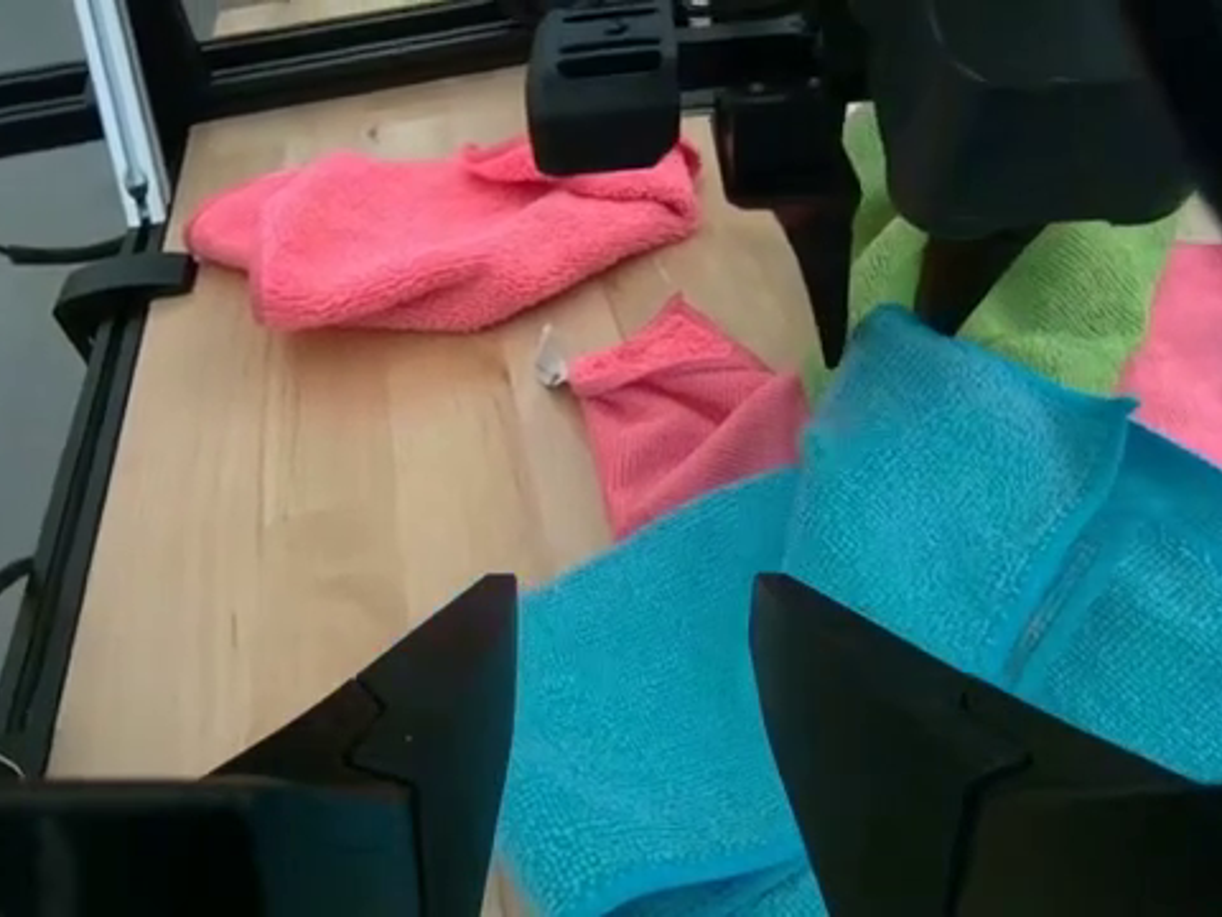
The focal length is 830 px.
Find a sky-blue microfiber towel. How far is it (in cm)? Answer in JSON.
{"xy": [1014, 526], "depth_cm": 20.4}
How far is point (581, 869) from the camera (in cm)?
19.2
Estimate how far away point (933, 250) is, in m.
0.225
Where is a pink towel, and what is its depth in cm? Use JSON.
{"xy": [418, 245], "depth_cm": 33.1}
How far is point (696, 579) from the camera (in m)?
0.237
